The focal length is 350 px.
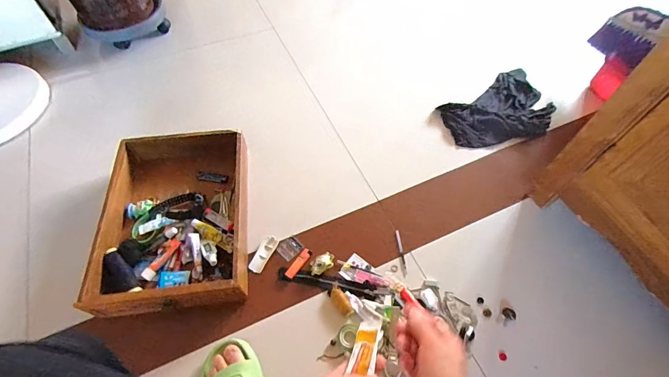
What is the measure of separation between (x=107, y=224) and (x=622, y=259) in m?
1.103

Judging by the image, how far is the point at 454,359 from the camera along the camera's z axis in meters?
0.361

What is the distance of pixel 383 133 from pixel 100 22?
0.994 metres

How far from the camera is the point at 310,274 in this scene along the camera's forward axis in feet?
2.525

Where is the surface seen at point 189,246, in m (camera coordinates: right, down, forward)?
(-0.317, 0.127, 0.753)

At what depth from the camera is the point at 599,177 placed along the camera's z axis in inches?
26.40

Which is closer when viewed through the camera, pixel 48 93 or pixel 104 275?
pixel 104 275

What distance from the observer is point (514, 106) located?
1023mm

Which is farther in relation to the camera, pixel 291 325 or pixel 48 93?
pixel 48 93

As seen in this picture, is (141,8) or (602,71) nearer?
(602,71)

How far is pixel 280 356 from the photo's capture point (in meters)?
0.667

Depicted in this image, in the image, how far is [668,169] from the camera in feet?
1.862

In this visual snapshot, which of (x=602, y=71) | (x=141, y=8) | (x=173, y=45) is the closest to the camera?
(x=602, y=71)

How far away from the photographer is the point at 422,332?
40.2 cm

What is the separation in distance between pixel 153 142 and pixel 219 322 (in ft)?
1.593

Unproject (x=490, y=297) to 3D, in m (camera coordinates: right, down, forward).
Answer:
(0.330, 0.230, 0.730)

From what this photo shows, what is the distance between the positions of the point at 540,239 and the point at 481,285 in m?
0.179

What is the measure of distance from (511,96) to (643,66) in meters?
0.506

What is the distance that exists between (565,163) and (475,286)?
323mm

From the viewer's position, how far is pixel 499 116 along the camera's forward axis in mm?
983

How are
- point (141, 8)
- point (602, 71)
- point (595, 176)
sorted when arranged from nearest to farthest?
point (595, 176), point (602, 71), point (141, 8)

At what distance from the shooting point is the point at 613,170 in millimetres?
644

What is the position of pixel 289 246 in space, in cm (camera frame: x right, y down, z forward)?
(-10.4, 13.3, 79.6)
